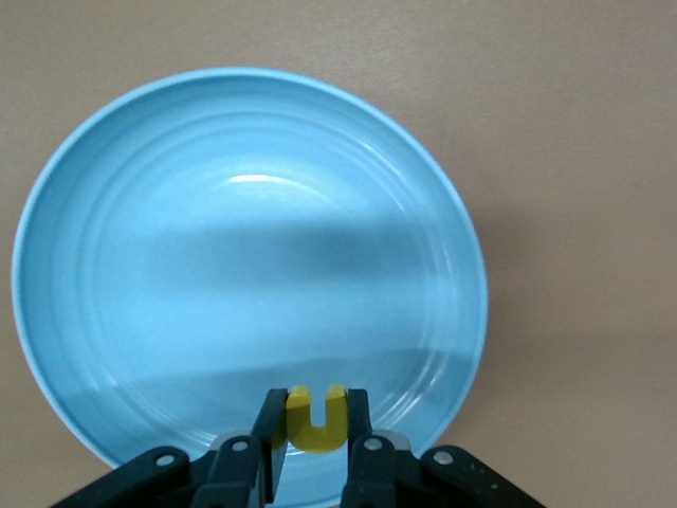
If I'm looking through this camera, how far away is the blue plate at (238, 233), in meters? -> 0.18 m.
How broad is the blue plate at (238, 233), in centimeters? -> 19 cm.
